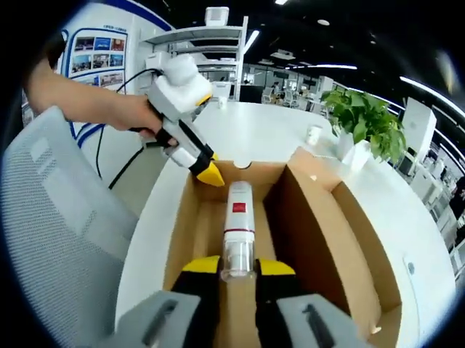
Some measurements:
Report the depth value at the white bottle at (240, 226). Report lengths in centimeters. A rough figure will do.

13 centimeters

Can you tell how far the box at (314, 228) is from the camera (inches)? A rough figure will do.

6 inches

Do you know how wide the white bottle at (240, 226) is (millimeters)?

28 millimeters

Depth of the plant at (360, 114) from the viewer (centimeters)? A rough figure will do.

33 centimeters

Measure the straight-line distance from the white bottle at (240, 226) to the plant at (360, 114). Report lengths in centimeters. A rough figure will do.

51 centimeters

